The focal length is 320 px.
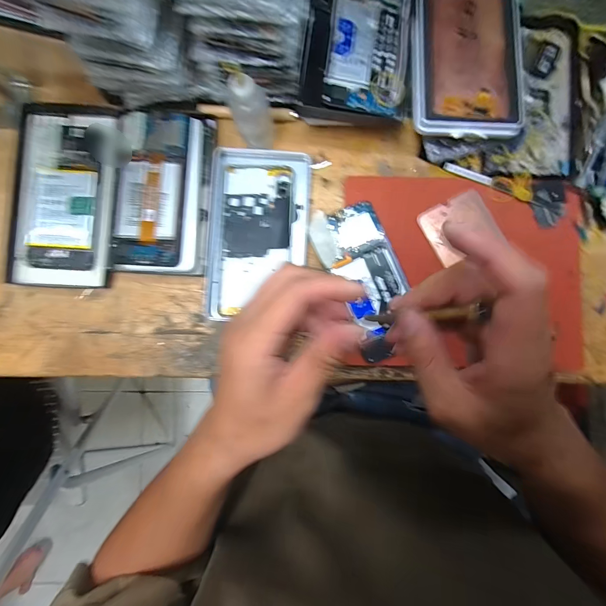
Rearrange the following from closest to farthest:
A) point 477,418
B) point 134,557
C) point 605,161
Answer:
1. point 477,418
2. point 134,557
3. point 605,161

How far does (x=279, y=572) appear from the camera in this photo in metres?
0.236

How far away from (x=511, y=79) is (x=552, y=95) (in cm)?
8.5

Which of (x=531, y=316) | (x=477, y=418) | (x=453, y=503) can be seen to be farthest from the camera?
(x=453, y=503)

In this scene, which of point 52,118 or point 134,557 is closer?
point 134,557

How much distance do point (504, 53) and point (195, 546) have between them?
0.536 meters

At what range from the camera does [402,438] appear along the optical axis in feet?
1.289

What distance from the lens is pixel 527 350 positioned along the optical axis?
0.501 ft

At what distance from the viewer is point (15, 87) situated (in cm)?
32.1

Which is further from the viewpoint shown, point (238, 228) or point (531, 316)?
point (238, 228)

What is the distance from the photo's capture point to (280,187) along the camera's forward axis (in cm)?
34.0

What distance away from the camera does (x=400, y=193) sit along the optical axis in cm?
34.1

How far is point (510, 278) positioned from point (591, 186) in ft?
0.984

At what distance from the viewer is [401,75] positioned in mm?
296

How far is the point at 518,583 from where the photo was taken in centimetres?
21.3

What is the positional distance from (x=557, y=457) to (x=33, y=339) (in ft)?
1.523

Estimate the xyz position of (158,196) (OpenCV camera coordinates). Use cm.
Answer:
(-14.6, -10.7, 32.0)

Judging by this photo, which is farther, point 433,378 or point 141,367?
point 141,367

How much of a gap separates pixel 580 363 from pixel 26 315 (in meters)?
0.587

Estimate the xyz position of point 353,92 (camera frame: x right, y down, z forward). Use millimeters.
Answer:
(47, -196, 294)

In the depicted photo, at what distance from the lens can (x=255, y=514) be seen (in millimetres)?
317

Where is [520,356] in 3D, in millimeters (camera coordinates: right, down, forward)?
(106, 26, 154)

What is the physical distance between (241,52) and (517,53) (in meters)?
0.262
